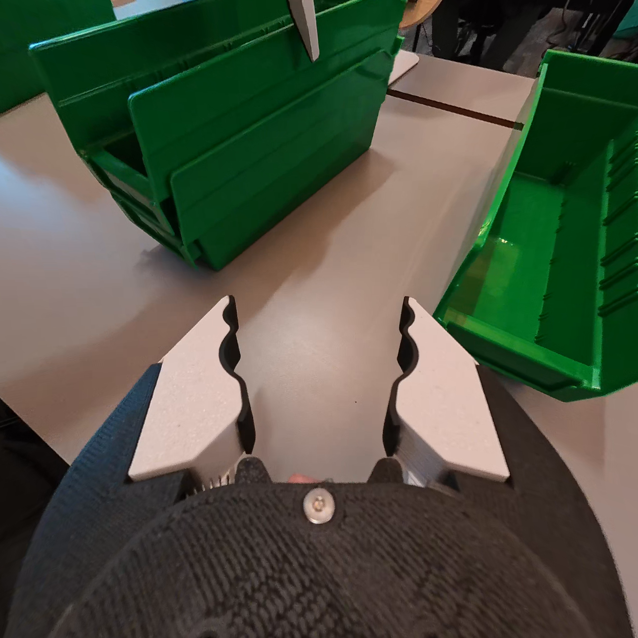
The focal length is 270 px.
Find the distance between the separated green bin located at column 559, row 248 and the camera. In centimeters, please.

About 25.4 cm.

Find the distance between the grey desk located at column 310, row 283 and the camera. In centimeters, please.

About 24.8 cm.

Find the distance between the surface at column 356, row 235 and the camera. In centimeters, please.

About 27.8 cm.

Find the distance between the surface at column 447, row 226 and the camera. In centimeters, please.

About 28.4 cm.

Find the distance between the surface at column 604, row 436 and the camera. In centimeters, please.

About 18.5 cm.

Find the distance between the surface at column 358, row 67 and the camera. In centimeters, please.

About 23.7 cm.

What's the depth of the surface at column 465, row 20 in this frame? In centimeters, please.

139.5 cm, roughly.

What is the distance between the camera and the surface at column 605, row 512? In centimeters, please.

Its depth is about 16.4 cm.

